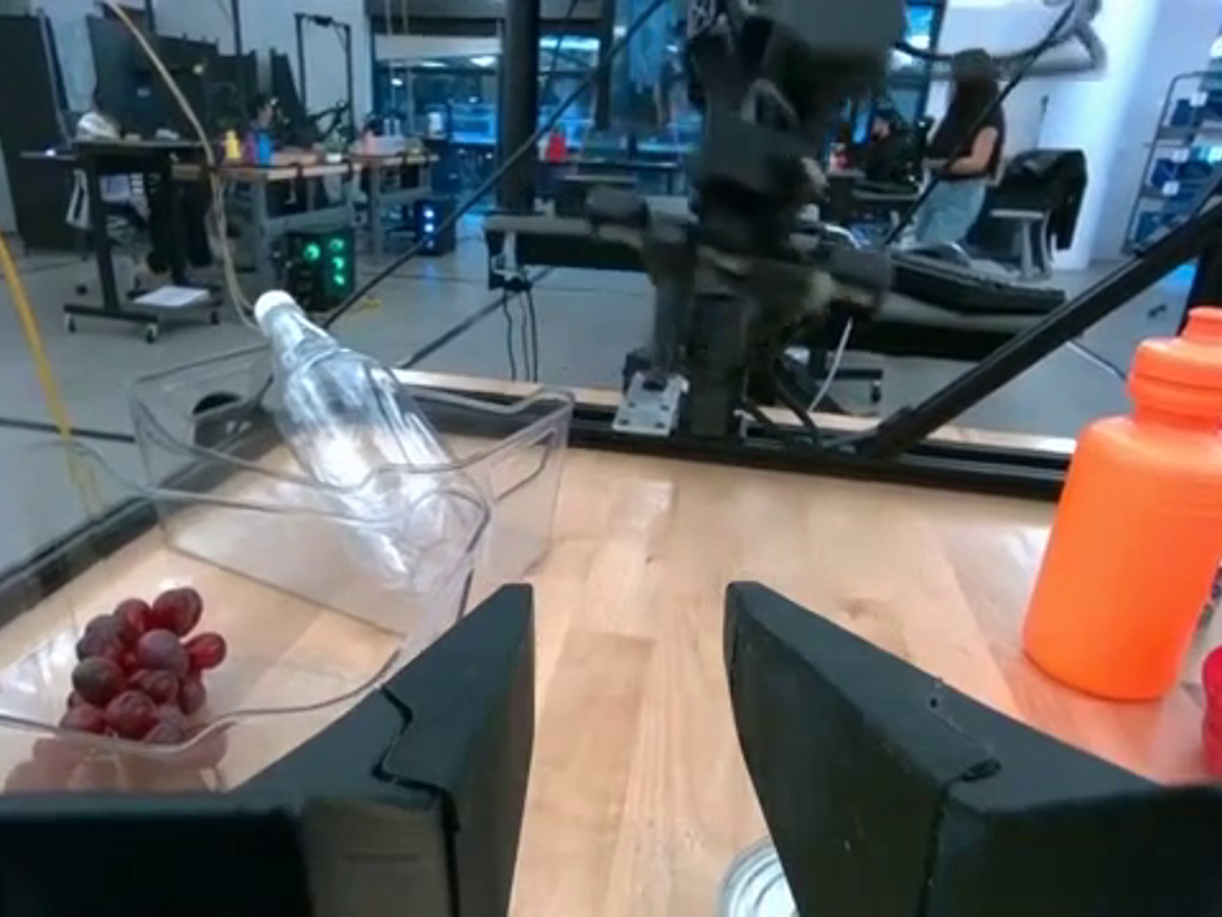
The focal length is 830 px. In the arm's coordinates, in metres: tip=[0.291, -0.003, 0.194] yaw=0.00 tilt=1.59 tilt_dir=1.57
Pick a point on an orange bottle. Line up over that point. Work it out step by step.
Orange bottle: at (1151, 518)
Going straight down, the gripper lands: below the image
Offset right in the image ≈ 0.279 m
Offset up in the image ≈ 0.260 m
Image right, in the arm's axes = (cos(yaw), sin(yaw)) = (cos(0.00), sin(0.00)) = (1.000, 0.000)
Image up, in the arm's axes = (-sin(yaw), cos(yaw)) = (0.000, 1.000)
Move = offset right * image right + offset up * image up = 0.279 * (1.000, 0.000) + 0.260 * (0.000, 1.000) = (0.279, 0.260) m
New position = tip + move = (0.291, -0.003) + (0.279, 0.260) = (0.570, 0.257) m
Distance to move = sqrt(0.279^2 + 0.260^2) = 0.381 m
Lined up before the move (within 0.02 m)? 0.381 >= 0.02, so no
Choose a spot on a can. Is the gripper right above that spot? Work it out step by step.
Can: at (762, 877)
Going straight down, the gripper lands: below the image
Offset right in the image ≈ 0.070 m
Offset up in the image ≈ 0.115 m
Image right, in the arm's axes = (cos(yaw), sin(yaw)) = (cos(0.00), sin(0.00)) = (1.000, 0.000)
Image up, in the arm's axes = (-sin(yaw), cos(yaw)) = (0.000, 1.000)
Move = offset right * image right + offset up * image up = 0.070 * (1.000, 0.000) + 0.115 * (0.000, 1.000) = (0.070, 0.115) m
New position = tip + move = (0.291, -0.003) + (0.070, 0.115) = (0.361, 0.112) m
Distance to move = sqrt(0.070^2 + 0.115^2) = 0.135 m
Lined up (within 0.02 m)? 0.135 >= 0.02, so no
